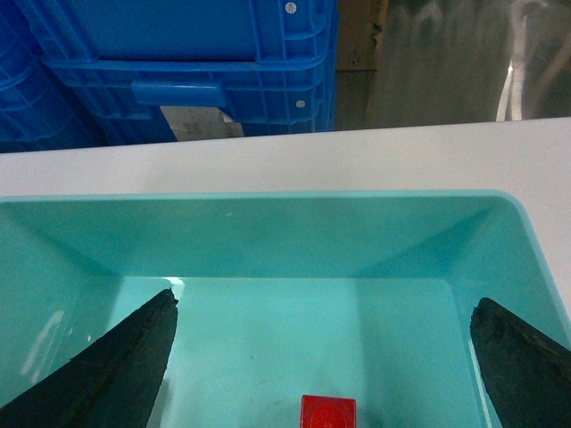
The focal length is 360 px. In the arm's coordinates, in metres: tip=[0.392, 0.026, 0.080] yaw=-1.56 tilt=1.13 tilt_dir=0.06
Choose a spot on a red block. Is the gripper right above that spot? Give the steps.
Red block: pixel (328, 412)
Going straight down, the gripper lands at: (327, 397)
Gap right in the picture: about 0.001 m
Gap up in the picture: about -0.015 m
Picture right, in the arm's axes = (cos(yaw), sin(yaw)) = (cos(-1.56), sin(-1.56)) = (0.011, -1.000)
Picture up, in the arm's axes = (-sin(yaw), cos(yaw)) = (1.000, 0.011)
Move = gap right * picture right + gap up * picture up = 0.001 * (0.011, -1.000) + (-0.015) * (1.000, 0.011) = (-0.015, -0.001) m
Target = tip + move = (0.392, 0.026) + (-0.015, -0.001) = (0.377, 0.025) m
Distance to move = sqrt((-0.015)^2 + (-0.001)^2) = 0.015 m
Lined up (within 0.02 m)? 0.015 < 0.02, so yes
